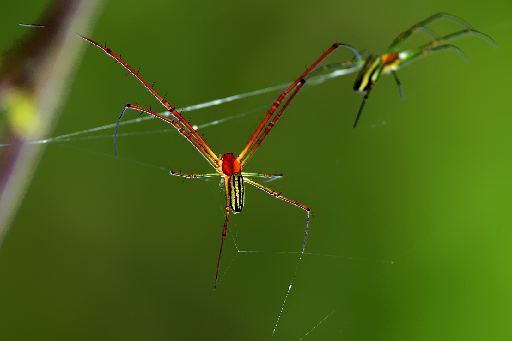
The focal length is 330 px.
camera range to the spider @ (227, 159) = 4.9cm
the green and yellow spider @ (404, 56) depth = 5.2cm
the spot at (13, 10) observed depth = 4.2cm
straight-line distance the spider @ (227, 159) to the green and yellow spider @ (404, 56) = 3.2cm
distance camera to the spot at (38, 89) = 2.6cm
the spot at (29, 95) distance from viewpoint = 2.6cm
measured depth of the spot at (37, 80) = 2.6cm
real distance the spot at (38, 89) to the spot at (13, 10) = 2.6cm
